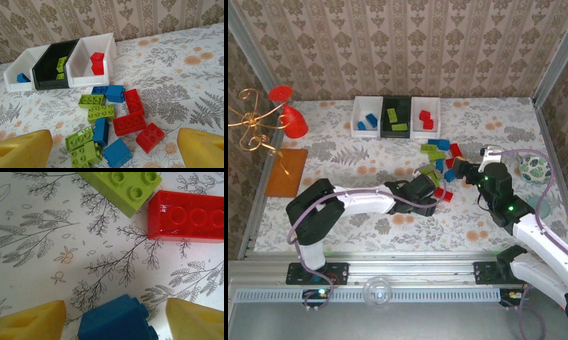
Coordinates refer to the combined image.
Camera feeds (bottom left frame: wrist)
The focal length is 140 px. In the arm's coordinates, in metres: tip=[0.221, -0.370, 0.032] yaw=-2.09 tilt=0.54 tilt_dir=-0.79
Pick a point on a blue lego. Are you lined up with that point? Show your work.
Blue lego: pixel (112, 322)
Where the gripper would land: (115, 306)
Gap right in the image ≈ -0.005 m
Gap up in the image ≈ -0.004 m
Image right, in the arm's axes = (cos(yaw), sin(yaw)) = (cos(-2.09), sin(-2.09)) = (-0.496, -0.868)
Image up, in the arm's axes = (-sin(yaw), cos(yaw)) = (0.868, -0.496)
Move = gap right * image right + gap up * image up = -0.005 * (-0.496, -0.868) + (-0.004) * (0.868, -0.496) = (-0.001, 0.006) m
Goal = tip + move = (0.221, -0.370) + (-0.001, 0.006) = (0.220, -0.364) m
Distance to move = sqrt((-0.001)^2 + 0.006^2) = 0.006 m
Lined up (within 0.02 m)? 0.006 < 0.02, so yes
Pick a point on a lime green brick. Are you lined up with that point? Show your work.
Lime green brick: pixel (120, 190)
Where the gripper would land: (115, 306)
Gap right in the image ≈ 0.004 m
Gap up in the image ≈ 0.080 m
Image right, in the arm's axes = (cos(yaw), sin(yaw)) = (cos(-2.09), sin(-2.09)) = (-0.496, -0.868)
Image up, in the arm's axes = (-sin(yaw), cos(yaw)) = (0.868, -0.496)
Move = gap right * image right + gap up * image up = 0.004 * (-0.496, -0.868) + 0.080 * (0.868, -0.496) = (0.067, -0.043) m
Goal = tip + move = (0.221, -0.370) + (0.067, -0.043) = (0.288, -0.413) m
Distance to move = sqrt(0.067^2 + (-0.043)^2) = 0.080 m
Lined up (within 0.02 m)? 0.080 >= 0.02, so no
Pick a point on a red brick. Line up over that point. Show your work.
Red brick: pixel (187, 215)
Where the gripper would land: (115, 306)
Gap right in the image ≈ 0.052 m
Gap up in the image ≈ 0.063 m
Image right, in the arm's axes = (cos(yaw), sin(yaw)) = (cos(-2.09), sin(-2.09)) = (-0.496, -0.868)
Image up, in the arm's axes = (-sin(yaw), cos(yaw)) = (0.868, -0.496)
Move = gap right * image right + gap up * image up = 0.052 * (-0.496, -0.868) + 0.063 * (0.868, -0.496) = (0.029, -0.076) m
Goal = tip + move = (0.221, -0.370) + (0.029, -0.076) = (0.250, -0.446) m
Distance to move = sqrt(0.029^2 + (-0.076)^2) = 0.081 m
Lined up already (within 0.02 m)? 0.081 >= 0.02, so no
